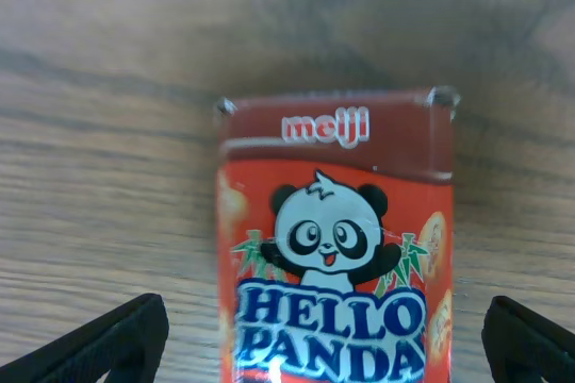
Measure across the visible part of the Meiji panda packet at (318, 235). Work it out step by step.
True size ≈ 6.7 cm
Edges: (217, 235), (452, 235)
Apparent size = 452 − 217 = 235 px
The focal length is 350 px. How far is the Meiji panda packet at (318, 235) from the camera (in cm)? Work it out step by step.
Depth = focal length × true size ÷ apparent size = 350 × 6.7 ÷ 235 = 10.0 cm
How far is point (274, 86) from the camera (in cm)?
14.3
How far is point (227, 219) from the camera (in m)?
0.097
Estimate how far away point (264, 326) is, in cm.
9.4
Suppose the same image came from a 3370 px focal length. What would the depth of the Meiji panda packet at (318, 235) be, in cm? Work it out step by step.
Depth = focal length × true size ÷ apparent size = 3370 × 6.7 ÷ 235 = 96.1 cm
